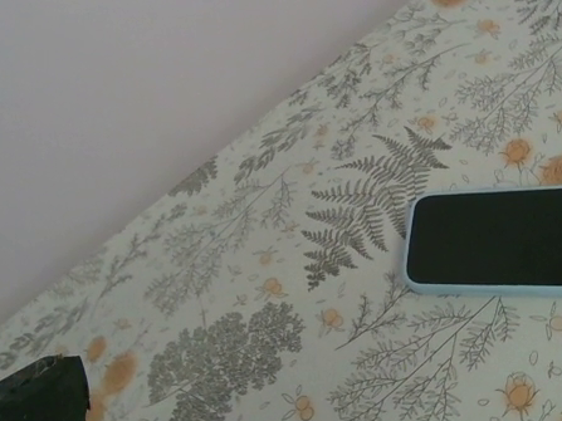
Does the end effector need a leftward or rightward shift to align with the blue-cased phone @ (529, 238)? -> right
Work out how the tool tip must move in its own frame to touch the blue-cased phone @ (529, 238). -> Right 12.3 centimetres / down 10.5 centimetres / forward 23.1 centimetres.
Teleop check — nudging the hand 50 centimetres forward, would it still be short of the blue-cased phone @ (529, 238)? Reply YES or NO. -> NO.
